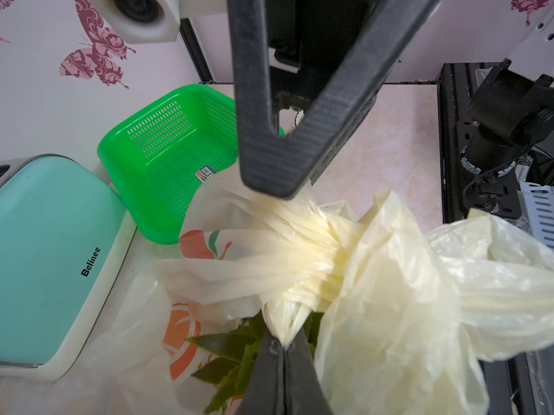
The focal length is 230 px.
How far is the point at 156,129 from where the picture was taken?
55.8 centimetres

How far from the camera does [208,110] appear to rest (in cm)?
56.8

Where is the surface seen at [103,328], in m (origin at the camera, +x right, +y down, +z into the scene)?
(-0.266, 0.173, 0.368)

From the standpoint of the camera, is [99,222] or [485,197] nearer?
[485,197]

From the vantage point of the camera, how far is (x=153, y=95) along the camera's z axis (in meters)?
0.68

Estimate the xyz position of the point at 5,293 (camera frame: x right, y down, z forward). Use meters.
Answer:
(-0.314, 0.093, 0.277)

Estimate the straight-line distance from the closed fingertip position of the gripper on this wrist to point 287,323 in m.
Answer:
0.02

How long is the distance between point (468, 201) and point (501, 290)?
0.34 metres

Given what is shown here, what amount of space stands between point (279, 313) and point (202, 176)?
0.47m

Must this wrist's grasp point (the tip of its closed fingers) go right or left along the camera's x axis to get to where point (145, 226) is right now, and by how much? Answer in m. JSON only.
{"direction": "left", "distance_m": 0.192}

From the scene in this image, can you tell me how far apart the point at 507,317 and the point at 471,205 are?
0.34m

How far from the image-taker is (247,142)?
0.205 ft

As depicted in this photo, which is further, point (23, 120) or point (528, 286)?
point (23, 120)

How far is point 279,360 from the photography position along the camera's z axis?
7.1 centimetres

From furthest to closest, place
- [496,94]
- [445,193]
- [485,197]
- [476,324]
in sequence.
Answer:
[445,193]
[485,197]
[496,94]
[476,324]

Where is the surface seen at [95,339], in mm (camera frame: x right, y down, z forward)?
(-271, 184, 358)

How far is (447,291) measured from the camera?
0.08 meters

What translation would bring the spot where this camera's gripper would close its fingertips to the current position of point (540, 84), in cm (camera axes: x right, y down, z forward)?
(28.3, -17.2, 14.4)

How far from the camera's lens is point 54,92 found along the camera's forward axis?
18.99 inches

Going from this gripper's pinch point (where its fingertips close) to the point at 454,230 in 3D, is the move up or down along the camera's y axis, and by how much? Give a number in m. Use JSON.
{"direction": "up", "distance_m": 0.038}

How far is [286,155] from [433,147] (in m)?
0.49

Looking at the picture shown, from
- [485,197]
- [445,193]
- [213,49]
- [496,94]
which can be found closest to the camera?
[496,94]

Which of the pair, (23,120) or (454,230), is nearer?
(454,230)

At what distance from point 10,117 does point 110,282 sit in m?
0.35

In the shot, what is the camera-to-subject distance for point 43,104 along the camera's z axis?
471 millimetres

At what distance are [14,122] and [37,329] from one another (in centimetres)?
37.6

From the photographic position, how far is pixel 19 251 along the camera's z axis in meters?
0.29
